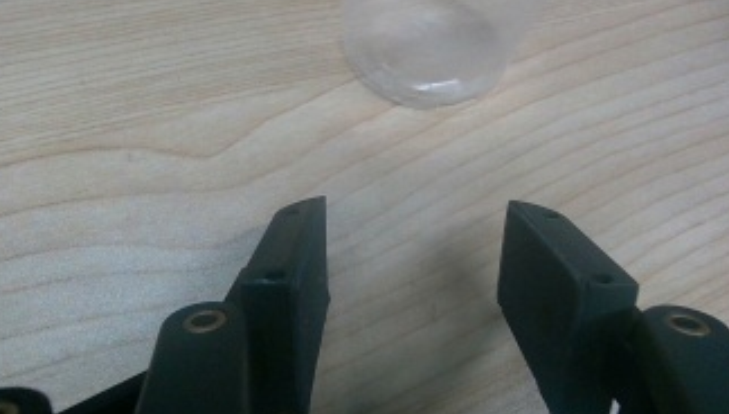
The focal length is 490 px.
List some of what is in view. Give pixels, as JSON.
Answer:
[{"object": "clear plastic cup", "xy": [435, 32]}]

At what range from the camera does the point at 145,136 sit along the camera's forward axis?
126 millimetres

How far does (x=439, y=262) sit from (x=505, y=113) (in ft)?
0.167

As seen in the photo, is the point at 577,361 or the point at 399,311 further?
the point at 399,311

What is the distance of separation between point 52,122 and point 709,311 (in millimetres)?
170

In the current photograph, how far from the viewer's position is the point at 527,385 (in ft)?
0.342

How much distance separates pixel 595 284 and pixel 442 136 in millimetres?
73

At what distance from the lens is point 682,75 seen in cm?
15.3

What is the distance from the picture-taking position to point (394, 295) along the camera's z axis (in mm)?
112

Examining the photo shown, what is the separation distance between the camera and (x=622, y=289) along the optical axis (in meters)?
0.068

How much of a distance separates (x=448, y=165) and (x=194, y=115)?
0.224 ft

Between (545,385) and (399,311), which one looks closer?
(545,385)

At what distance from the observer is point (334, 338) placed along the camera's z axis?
0.106 m

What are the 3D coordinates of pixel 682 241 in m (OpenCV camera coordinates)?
(0.082, 0.009, 0.124)

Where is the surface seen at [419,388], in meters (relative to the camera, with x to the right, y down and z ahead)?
(0.012, 0.039, 0.102)

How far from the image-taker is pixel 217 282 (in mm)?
110

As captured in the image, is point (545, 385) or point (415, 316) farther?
point (415, 316)

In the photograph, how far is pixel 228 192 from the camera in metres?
0.121
